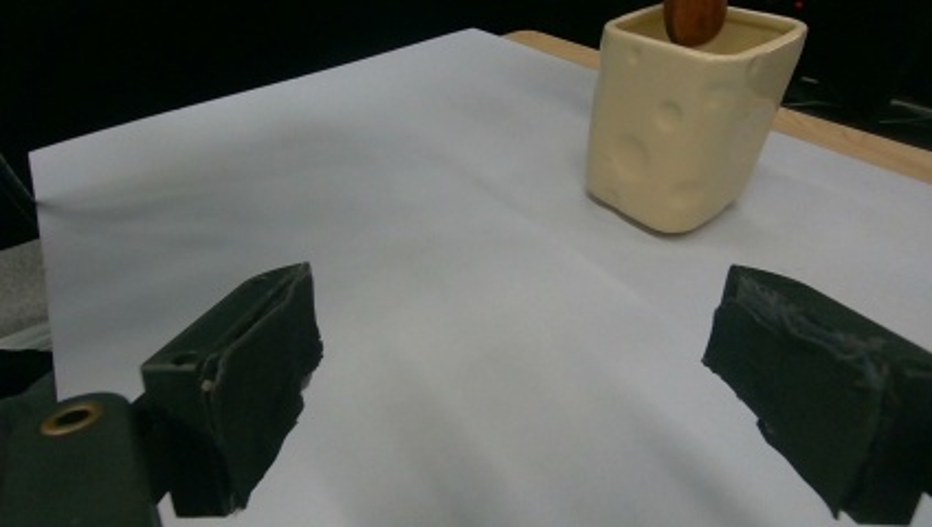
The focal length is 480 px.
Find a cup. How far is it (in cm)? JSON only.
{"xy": [689, 108], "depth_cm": 23.6}
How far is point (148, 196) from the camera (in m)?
0.36
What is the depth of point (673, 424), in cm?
20.2
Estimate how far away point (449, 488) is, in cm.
18.7
